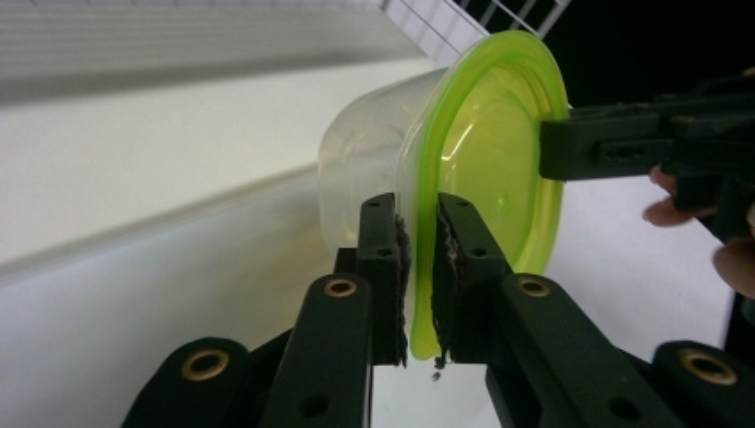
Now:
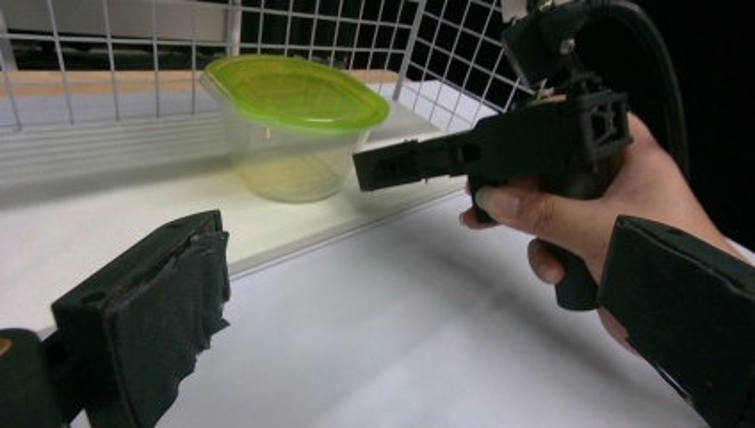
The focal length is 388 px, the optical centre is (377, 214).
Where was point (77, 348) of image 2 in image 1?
on the gripper
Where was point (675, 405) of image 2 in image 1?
hidden
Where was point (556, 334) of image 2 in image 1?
hidden
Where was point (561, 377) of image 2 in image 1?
hidden
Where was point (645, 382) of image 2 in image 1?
hidden
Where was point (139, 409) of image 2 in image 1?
on the gripper
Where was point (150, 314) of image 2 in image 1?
on the gripper
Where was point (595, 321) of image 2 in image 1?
hidden
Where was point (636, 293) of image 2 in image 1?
on the gripper
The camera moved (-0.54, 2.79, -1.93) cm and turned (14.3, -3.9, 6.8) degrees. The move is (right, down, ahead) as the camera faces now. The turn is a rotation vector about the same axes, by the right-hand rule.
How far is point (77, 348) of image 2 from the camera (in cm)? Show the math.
In image 1: it moves with the camera, so can't triangulate
Depth by eye: about 5.1 cm
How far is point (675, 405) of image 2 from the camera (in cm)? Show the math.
In image 1: hidden, so can't triangulate
Depth by eye: about 21.6 cm
